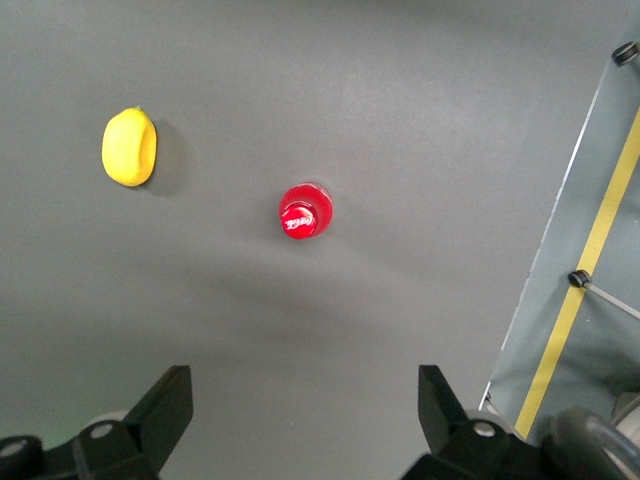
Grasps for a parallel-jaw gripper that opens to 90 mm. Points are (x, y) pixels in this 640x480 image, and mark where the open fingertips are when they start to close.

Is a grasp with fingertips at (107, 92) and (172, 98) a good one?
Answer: No

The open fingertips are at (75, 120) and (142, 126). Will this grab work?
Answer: No

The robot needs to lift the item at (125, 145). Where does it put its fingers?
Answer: [[101, 138], [168, 145]]

